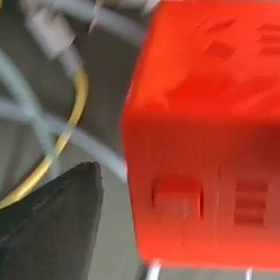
Between the red cube socket seen at (242, 140) and pixel (168, 36), the nearer to the camera turns out to be the red cube socket seen at (242, 140).
The estimated depth of pixel (180, 173) from the camera is 11.8 cm.
Pixel (149, 56) sits 12.5 cm from the camera.
From the lens, pixel (88, 182) is about 14.3 cm away.
The distance from the camera to pixel (204, 143) is 11.1 cm.
